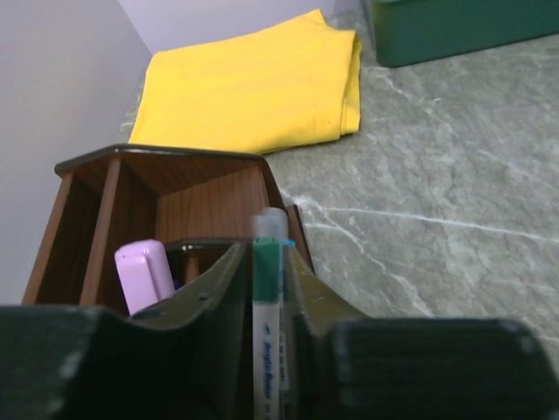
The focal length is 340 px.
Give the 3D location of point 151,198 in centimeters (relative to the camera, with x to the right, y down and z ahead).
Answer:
(-9.1, -1.0, 24.5)

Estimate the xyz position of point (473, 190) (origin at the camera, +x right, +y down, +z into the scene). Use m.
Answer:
(0.165, -0.018, 0.287)

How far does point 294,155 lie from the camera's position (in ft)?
1.214

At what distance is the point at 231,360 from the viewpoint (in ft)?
0.294

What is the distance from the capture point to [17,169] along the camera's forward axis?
13.59 inches

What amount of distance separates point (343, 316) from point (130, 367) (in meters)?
0.050

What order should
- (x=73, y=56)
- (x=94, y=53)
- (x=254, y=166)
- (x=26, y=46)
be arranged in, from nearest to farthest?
1. (x=254, y=166)
2. (x=26, y=46)
3. (x=73, y=56)
4. (x=94, y=53)

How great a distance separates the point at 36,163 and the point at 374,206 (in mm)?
356

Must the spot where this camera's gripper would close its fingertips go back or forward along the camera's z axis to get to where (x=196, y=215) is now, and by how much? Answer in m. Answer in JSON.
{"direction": "forward", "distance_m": 0.084}

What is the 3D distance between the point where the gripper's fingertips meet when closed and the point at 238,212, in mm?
80

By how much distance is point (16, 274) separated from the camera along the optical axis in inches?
12.86

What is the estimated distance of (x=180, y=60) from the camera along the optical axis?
0.497 m

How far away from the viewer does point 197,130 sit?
39.4cm

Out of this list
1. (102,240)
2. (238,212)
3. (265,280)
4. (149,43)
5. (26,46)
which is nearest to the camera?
(265,280)

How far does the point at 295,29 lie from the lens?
0.469 meters

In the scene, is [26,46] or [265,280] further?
[26,46]

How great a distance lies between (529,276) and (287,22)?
1.438 ft

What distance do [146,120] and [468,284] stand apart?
1.298 feet

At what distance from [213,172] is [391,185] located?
164 millimetres

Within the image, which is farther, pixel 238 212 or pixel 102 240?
pixel 238 212

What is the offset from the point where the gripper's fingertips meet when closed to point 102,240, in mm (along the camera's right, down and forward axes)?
(-88, -3, 33)

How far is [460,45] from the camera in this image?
1.257 ft

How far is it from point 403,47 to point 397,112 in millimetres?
85

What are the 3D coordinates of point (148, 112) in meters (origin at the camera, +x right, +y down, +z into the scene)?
(-0.169, -0.129, 0.442)

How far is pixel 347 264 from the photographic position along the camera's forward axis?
27.9cm

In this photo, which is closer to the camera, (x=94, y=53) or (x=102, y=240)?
(x=102, y=240)

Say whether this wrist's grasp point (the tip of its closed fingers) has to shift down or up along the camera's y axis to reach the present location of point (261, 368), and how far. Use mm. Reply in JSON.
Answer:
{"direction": "down", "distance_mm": 45}
